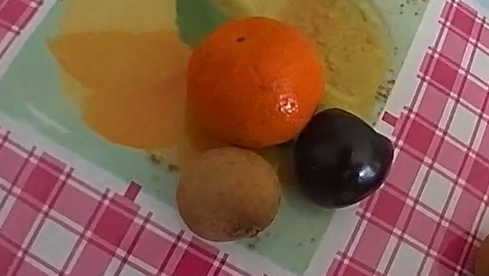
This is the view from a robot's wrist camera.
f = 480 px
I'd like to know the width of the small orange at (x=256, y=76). 0.036 meters
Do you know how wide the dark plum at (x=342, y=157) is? Close to 0.026 meters.
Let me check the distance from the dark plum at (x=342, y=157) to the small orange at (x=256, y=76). It comes to 0.031 meters.
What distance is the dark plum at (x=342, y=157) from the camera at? The depth is 0.123 meters.
